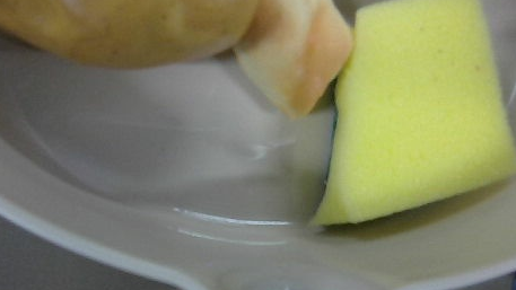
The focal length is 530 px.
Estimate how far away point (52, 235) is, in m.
0.127
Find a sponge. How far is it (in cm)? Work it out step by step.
Position in the image: (422, 137)
Edge pixels: (372, 5), (418, 205)
Size in pixels = √((418 − 372)² + (205 − 5)²) = 205 px
True size ≈ 6.6 cm
Distance from the camera = focal length × true size / size in pixels = 530 × 6.6 / 205 = 17.1 cm
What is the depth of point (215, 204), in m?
0.188
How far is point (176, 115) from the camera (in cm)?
18.4
